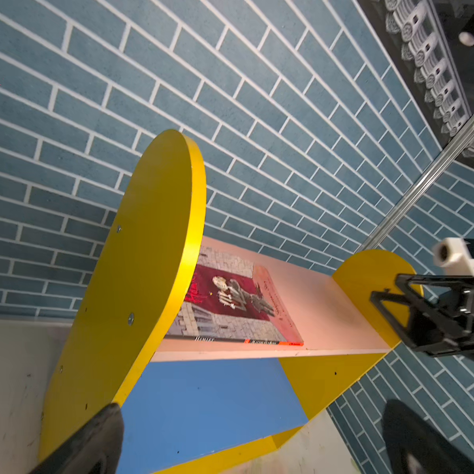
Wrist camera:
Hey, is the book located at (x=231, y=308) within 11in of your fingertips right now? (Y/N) Y.
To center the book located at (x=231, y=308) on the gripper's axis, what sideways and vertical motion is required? Left by 0.8in, down by 3.8in.
